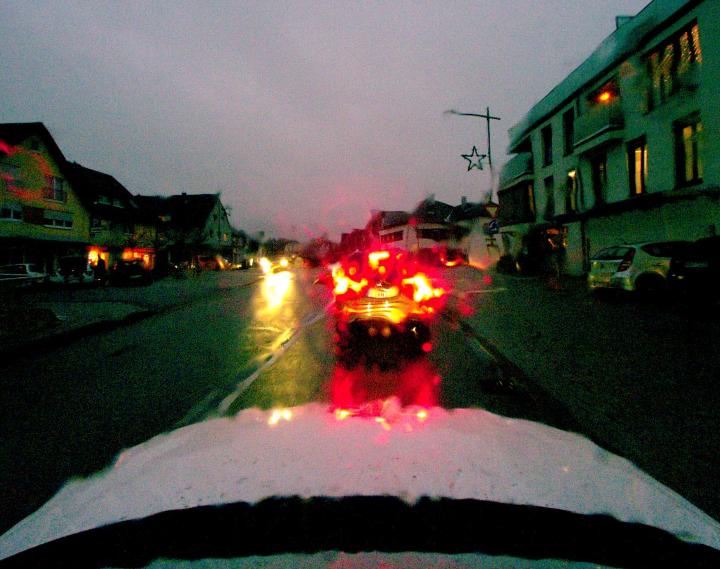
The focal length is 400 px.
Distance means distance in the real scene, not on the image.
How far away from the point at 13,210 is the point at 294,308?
99.3 feet

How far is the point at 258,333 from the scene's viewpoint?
8.04 metres

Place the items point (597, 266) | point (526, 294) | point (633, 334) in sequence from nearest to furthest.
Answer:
point (633, 334)
point (597, 266)
point (526, 294)

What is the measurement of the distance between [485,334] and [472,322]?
1.40 metres

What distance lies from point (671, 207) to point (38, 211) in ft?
134

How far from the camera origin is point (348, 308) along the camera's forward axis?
7254mm

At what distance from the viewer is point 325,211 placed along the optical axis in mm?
22040

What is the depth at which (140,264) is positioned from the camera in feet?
67.9

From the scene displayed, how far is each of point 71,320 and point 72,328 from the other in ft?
4.16

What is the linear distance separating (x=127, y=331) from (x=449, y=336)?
21.4ft

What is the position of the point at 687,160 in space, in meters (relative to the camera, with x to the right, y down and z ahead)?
(11.55, -4.36, 14.04)

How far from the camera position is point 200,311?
1108cm

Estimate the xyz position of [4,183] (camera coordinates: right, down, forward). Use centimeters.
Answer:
(-2606, -731, 2829)

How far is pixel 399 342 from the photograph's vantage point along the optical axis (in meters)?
7.15

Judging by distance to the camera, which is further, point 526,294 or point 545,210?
point 545,210

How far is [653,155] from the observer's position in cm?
1523

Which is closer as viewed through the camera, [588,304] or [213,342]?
[213,342]

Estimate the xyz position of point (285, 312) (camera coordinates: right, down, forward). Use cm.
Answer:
(-208, 74, 1106)

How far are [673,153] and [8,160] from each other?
131 ft

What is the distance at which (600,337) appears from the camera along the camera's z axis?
6.79m

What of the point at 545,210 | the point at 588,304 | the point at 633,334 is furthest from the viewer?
the point at 545,210

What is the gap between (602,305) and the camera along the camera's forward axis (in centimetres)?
978

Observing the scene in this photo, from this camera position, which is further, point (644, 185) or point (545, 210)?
point (545, 210)
